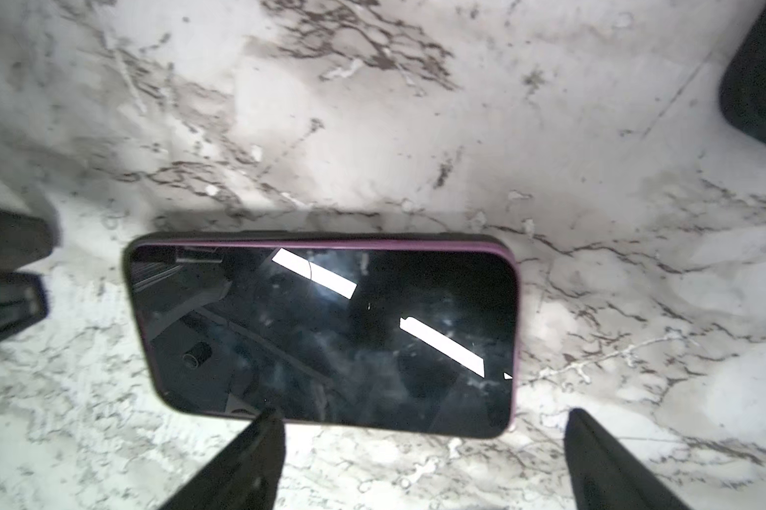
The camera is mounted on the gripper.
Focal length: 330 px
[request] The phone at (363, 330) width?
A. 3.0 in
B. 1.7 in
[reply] A.
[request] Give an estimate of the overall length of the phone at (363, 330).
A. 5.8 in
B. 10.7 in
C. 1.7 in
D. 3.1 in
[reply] A.
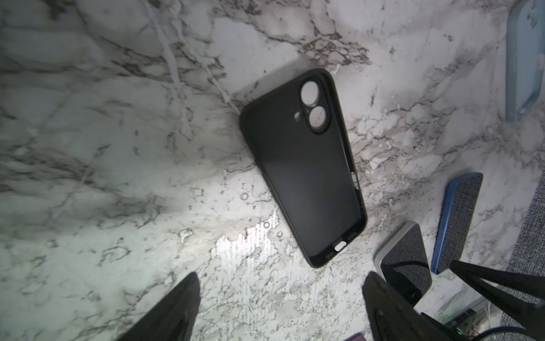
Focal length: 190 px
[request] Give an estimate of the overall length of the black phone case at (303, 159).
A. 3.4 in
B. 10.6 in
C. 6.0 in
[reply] C.
